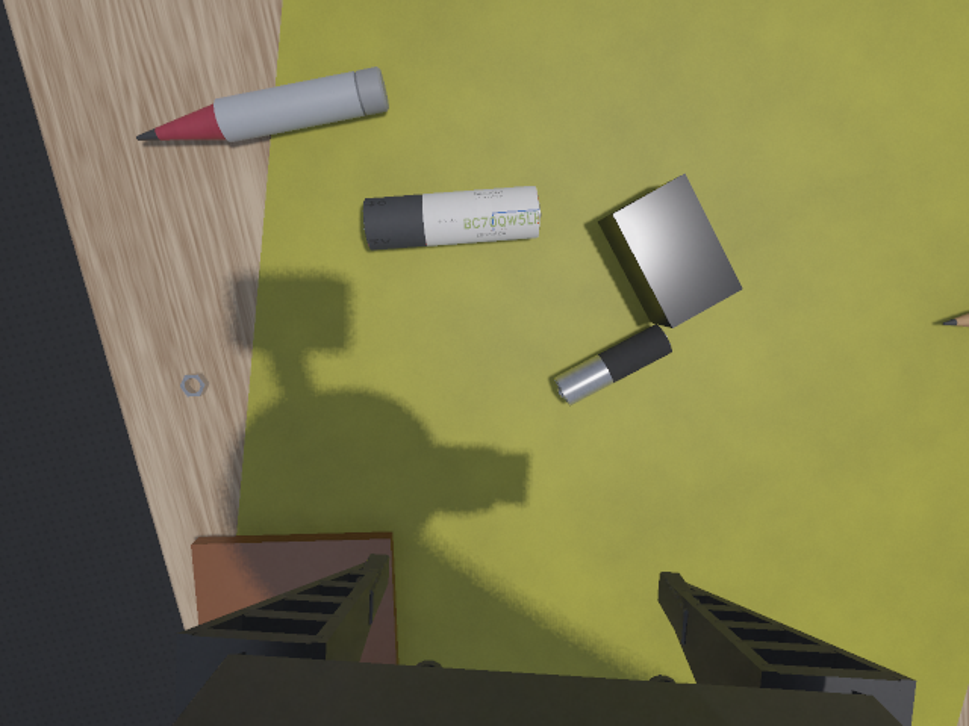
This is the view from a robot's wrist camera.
In the wrist view, how should the gripper be shifted to sit in line with the block near 669,253?
Answer: 6.1cm to the right, 8.8cm up
how far sideways is the nut near 190,389 from the tool tip
Answer: 14.3cm to the left
How far sideways, vertically and forward or back is the marker near 280,109 from the tool tip?
Answer: 9.1cm to the left, 14.5cm up, 9.6cm forward
Which of point 676,652 and the battery near 451,218 sits nearer to my fingertips?
Answer: the battery near 451,218
How far does the hand have to reach forward to get level with the block near 669,253?
Answer: 9.3cm
How far off are the gripper fingertips from the battery near 613,365?
Answer: 12.6cm
Checking alignment with point 183,371: does the arm go left or right?
Answer: left
